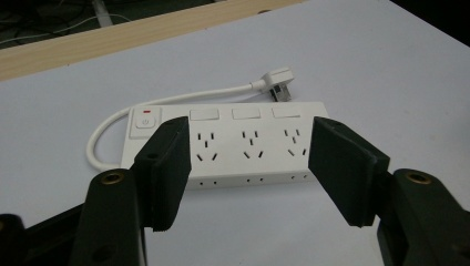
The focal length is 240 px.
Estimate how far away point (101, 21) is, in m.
1.437
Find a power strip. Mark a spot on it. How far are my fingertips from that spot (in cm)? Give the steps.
Where the fingertips would meet: pixel (256, 137), depth ≈ 11.2 cm
Power strip: pixel (249, 141), depth ≈ 23.7 cm
Ahead = object depth - fingertip depth = 23.7 - 11.2 = 12.5 cm
Right of the fingertips ≈ 0.5 cm
Down from the fingertips ≈ 0.6 cm
Distance = √(ahead² + right² + down²) = √(12.5² + 0.5² + 0.6²) = 12.5 cm
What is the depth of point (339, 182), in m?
0.089
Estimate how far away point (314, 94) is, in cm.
31.3
